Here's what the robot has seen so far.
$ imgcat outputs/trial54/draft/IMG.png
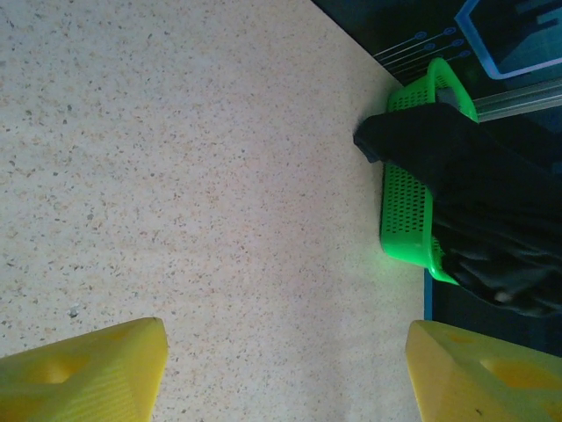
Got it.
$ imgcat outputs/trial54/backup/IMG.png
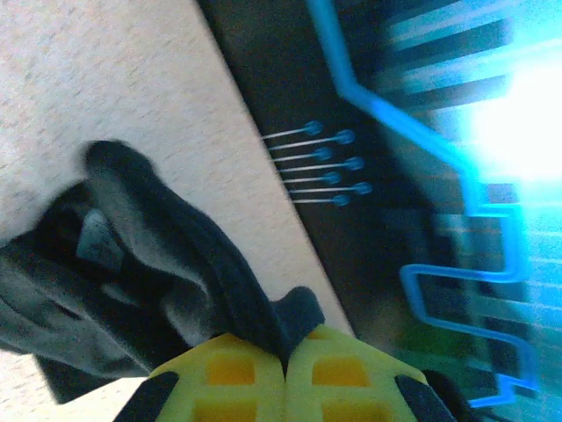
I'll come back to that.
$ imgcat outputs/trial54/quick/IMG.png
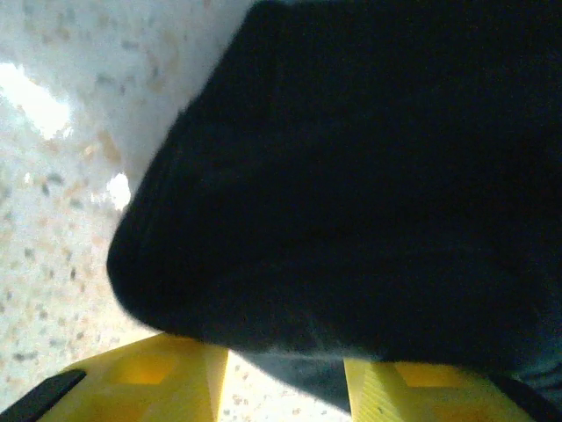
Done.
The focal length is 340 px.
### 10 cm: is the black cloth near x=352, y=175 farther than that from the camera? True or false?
False

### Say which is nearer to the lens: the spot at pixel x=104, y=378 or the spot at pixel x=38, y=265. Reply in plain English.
For the spot at pixel x=104, y=378 versus the spot at pixel x=38, y=265, closer to the camera is the spot at pixel x=104, y=378.

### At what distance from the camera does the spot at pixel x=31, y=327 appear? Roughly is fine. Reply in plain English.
The distance from the camera to the spot at pixel x=31, y=327 is 10 cm.

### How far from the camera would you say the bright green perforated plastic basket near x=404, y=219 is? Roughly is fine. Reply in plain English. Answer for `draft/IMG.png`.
The bright green perforated plastic basket near x=404, y=219 has a depth from the camera of 54 cm.

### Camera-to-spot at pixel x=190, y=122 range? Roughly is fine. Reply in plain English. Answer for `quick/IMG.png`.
The distance from the camera to the spot at pixel x=190, y=122 comes out to 7 cm.

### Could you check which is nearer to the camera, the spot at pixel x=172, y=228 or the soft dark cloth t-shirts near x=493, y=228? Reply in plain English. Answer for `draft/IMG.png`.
Of the spot at pixel x=172, y=228 and the soft dark cloth t-shirts near x=493, y=228, the shallower in depth is the spot at pixel x=172, y=228.

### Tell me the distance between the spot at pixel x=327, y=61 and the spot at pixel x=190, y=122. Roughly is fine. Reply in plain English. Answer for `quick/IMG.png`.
The straight-line distance between the spot at pixel x=327, y=61 and the spot at pixel x=190, y=122 is 3 cm.

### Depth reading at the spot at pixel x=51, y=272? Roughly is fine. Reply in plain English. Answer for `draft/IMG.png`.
The camera depth at the spot at pixel x=51, y=272 is 24 cm.

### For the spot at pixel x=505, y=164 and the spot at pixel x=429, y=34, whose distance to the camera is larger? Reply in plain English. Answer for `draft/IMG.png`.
Comparing the spot at pixel x=505, y=164 with the spot at pixel x=429, y=34, the object at greater depth is the spot at pixel x=429, y=34.

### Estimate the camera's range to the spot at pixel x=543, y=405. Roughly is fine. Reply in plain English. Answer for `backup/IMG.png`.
The spot at pixel x=543, y=405 lies at roughly 51 cm from the camera.

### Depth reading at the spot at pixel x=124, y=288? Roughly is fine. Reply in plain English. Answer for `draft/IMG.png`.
From the lens, the spot at pixel x=124, y=288 is about 28 cm away.

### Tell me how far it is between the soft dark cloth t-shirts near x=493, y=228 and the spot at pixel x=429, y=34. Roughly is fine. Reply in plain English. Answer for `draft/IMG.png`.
Taking depth into account, the soft dark cloth t-shirts near x=493, y=228 and the spot at pixel x=429, y=34 are 33 cm apart.

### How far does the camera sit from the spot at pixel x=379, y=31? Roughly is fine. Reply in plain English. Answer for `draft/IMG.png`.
The spot at pixel x=379, y=31 has a depth from the camera of 54 cm.

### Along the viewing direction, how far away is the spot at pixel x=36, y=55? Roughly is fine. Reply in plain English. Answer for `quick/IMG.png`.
The z-distance from the camera to the spot at pixel x=36, y=55 is 6 cm.

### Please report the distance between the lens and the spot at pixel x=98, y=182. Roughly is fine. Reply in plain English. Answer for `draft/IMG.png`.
From where the picture was taken, the spot at pixel x=98, y=182 is about 27 cm away.

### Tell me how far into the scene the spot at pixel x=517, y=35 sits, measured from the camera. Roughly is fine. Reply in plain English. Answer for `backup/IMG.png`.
Relative to the camera, the spot at pixel x=517, y=35 sits at a depth of 26 cm.

